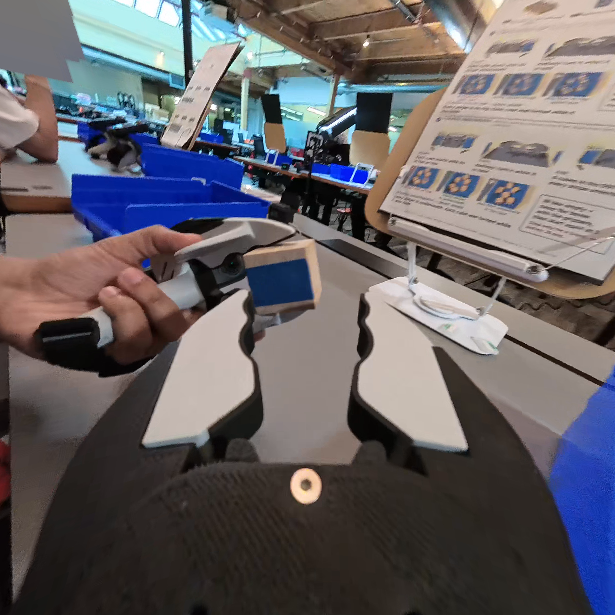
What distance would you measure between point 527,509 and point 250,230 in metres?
0.17

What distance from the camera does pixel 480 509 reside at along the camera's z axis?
0.05m

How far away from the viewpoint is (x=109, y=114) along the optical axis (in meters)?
4.31

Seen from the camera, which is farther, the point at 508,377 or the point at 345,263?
the point at 345,263

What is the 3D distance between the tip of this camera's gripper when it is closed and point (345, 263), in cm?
49.1

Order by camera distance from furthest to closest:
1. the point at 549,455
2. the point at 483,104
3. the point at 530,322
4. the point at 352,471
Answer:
the point at 530,322
the point at 483,104
the point at 549,455
the point at 352,471

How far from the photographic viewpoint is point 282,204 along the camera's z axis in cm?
79.0

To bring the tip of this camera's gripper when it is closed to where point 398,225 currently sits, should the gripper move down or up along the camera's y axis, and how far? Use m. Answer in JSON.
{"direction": "up", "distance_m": 0.119}

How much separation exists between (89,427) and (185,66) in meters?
2.02

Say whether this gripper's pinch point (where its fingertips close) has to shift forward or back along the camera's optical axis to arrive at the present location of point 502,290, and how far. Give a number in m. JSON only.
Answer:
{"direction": "forward", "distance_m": 2.703}

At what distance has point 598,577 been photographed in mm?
102

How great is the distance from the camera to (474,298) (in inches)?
22.61

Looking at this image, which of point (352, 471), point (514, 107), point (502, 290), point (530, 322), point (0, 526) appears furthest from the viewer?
point (502, 290)

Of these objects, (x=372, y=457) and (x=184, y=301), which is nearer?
(x=372, y=457)

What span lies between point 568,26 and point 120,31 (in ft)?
23.54

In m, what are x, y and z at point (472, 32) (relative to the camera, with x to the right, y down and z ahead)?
(2.163, -3.603, 3.381)

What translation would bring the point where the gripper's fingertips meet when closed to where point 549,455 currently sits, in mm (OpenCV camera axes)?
(240, 153, 110)

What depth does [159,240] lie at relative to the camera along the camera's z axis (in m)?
0.18

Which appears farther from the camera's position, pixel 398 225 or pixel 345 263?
pixel 345 263

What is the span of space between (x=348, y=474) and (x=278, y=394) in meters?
0.21

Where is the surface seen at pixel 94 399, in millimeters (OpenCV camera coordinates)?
(-181, 78, 219)

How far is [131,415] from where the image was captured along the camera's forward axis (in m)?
0.07

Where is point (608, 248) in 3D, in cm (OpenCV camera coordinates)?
(32.5, -6.4, 27.9)

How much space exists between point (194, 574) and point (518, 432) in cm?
34.8

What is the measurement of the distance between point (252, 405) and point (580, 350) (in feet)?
2.08

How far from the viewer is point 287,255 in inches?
5.82

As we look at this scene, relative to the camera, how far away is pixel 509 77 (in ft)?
1.17
